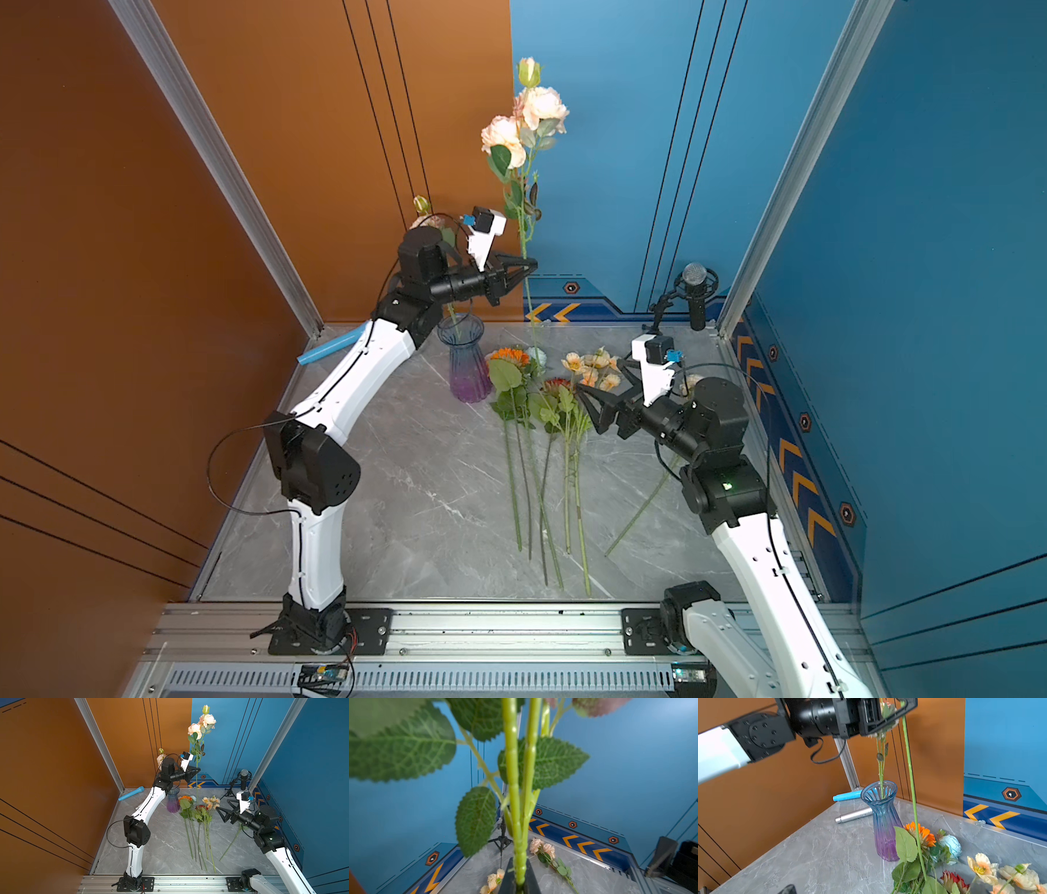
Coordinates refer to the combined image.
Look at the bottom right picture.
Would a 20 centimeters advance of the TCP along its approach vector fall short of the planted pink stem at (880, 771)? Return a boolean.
True

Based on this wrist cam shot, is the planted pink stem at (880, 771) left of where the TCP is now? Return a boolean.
True

